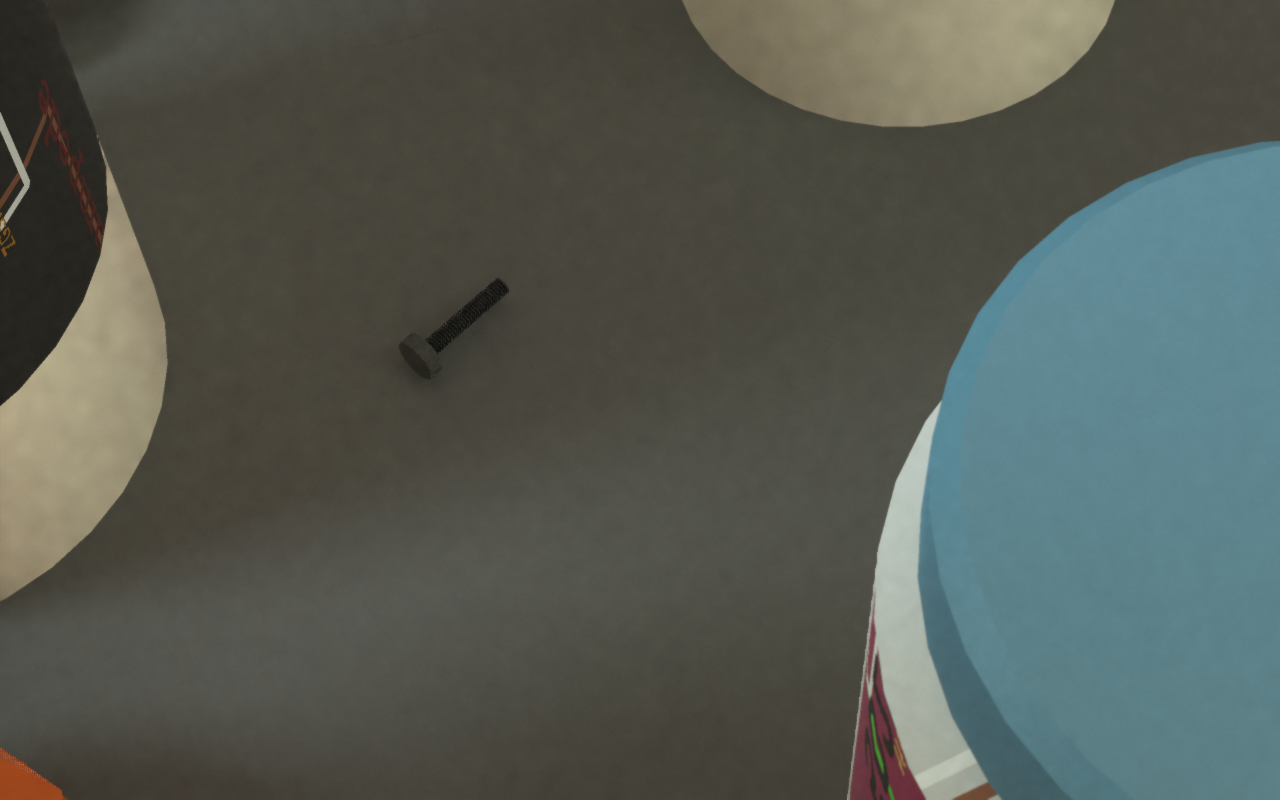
Which is further off, the spot at <887, 619> or the bolt located at <430, 347>? Reply in plain English. For the spot at <887, 619> versus the bolt located at <430, 347>, the deeper object is the bolt located at <430, 347>.
If I'm looking through this camera, how far away is the spot at <3, 466>? Reply in plain English. The range from the camera to the spot at <3, 466> is 30.8 centimeters.
Does the spot at <119, 210> sit beyond the 20 centimeters mark from the camera? Yes or no? Yes
Which would the camera see as farther away: the spot at <936, 125> or the spot at <100, 153>? Reply in plain English. Between the spot at <936, 125> and the spot at <100, 153>, the one lying at greater depth is the spot at <936, 125>.
Is the separation between the spot at <81, 295> and the camera under 50 centimeters? Yes or no? Yes
I want to know how far the spot at <81, 436> is from the camera. Reply in plain English. The distance between the camera and the spot at <81, 436> comes out to 32.0 centimeters.
how far apart the spot at <81, 295> and the bolt located at <430, 347>
Reply in plain English. Going straight from the spot at <81, 295> to the bolt located at <430, 347> covers 5.6 centimeters.
how far is the spot at <887, 619> from the spot at <119, 210> in real life
Reply in plain English. The real-world distance between the spot at <119, 210> and the spot at <887, 619> is approximately 18.3 centimeters.
